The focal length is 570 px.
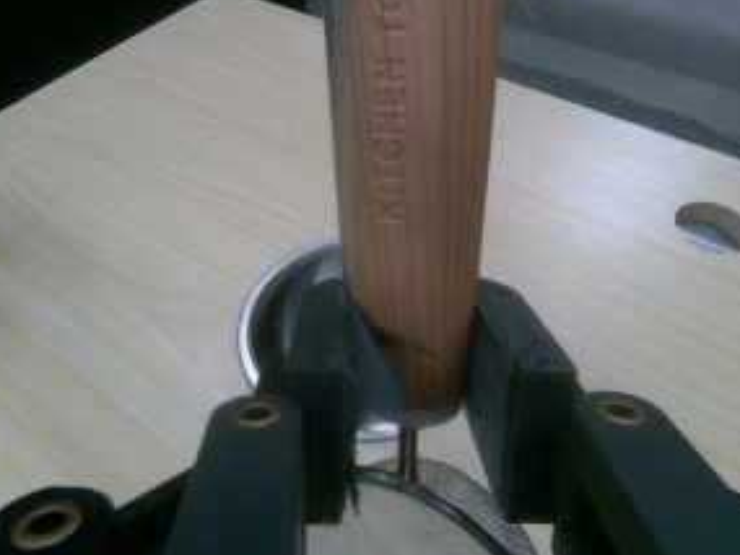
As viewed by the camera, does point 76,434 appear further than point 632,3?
No

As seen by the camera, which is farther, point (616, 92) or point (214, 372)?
point (616, 92)

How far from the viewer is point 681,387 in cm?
31.8

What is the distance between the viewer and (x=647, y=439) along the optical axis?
6.6 cm

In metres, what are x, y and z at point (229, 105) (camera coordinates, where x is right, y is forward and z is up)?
(-0.122, 0.489, 0.150)

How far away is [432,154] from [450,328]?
0.094 feet

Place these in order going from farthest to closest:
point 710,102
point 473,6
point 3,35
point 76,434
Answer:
point 710,102, point 3,35, point 76,434, point 473,6

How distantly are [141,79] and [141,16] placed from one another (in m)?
0.936

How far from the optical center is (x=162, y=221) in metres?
0.402

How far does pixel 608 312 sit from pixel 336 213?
0.191 meters

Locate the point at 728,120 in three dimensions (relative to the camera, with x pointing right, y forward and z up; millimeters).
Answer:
(984, 1579, 432)

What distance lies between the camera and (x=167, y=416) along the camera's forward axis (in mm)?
309

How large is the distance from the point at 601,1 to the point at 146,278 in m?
2.127

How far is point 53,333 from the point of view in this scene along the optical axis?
0.344 metres

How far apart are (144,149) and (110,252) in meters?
0.111

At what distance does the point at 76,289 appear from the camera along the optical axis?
1.197 ft

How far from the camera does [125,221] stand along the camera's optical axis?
0.403m

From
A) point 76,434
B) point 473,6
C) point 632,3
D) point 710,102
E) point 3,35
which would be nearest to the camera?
point 473,6

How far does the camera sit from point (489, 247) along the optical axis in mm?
384

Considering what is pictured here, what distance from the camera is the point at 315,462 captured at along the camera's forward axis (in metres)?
0.077

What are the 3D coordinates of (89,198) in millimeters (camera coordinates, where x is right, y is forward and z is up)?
(-211, 418, 59)

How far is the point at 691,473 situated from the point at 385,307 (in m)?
0.046
